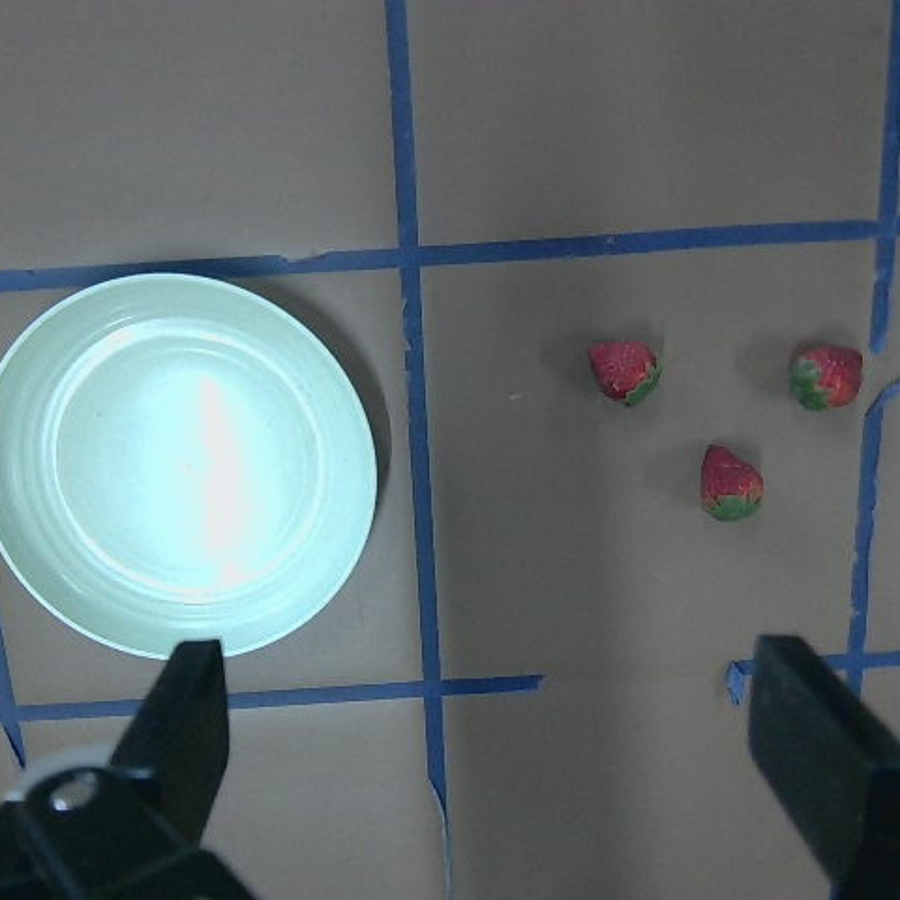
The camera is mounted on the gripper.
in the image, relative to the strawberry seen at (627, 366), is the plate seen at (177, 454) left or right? left
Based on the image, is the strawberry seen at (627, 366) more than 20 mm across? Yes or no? yes
